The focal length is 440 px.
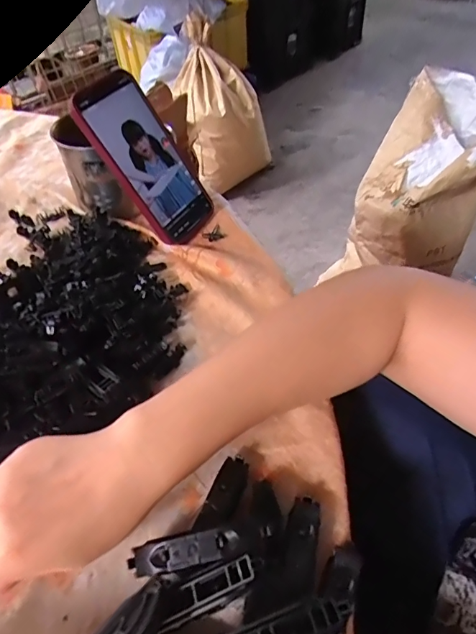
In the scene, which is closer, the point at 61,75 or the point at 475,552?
the point at 475,552

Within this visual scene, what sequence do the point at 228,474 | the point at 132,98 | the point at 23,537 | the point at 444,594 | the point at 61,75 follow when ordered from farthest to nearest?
1. the point at 61,75
2. the point at 132,98
3. the point at 444,594
4. the point at 228,474
5. the point at 23,537

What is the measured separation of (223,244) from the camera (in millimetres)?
440

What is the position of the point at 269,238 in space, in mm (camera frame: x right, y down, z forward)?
(98, -247, 1369)

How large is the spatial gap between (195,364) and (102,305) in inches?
3.48

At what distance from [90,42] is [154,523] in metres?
2.027

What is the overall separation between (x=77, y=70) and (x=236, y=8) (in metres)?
0.716

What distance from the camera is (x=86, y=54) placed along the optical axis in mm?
1750

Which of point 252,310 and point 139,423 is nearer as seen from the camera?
point 139,423

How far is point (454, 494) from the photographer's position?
35.5cm

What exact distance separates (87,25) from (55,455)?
2.036 meters

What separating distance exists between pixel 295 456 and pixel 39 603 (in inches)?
6.96

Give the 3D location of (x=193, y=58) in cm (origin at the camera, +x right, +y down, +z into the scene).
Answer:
(-12.5, -73.2, 123.6)

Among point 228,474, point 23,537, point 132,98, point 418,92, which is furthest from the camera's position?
point 418,92

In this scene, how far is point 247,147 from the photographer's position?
1350 mm

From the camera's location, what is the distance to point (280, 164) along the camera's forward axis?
4.946 feet

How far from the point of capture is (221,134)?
130.6 cm

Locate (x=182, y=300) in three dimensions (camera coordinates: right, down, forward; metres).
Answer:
(-0.051, -0.015, 0.399)

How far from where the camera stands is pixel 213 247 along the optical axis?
1.440 feet

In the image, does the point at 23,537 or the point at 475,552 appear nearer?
the point at 23,537

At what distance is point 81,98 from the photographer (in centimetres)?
37.0

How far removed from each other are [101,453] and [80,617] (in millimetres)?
96

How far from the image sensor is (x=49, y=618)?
0.808 feet
